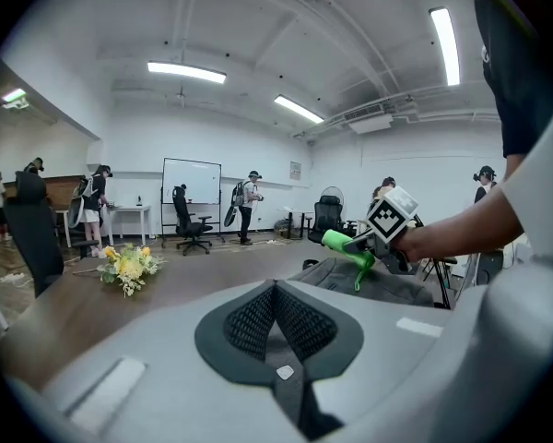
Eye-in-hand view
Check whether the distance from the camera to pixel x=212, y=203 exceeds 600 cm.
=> No
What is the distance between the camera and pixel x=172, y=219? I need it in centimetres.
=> It's roughly 257.6 cm from the lens.
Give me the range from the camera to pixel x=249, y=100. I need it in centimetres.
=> Approximately 241.1 cm.
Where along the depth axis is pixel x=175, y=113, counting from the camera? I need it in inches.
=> Roughly 83.1 in.
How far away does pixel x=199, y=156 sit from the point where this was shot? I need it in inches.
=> It's 104.3 in away.
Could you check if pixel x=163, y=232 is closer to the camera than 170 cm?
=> No
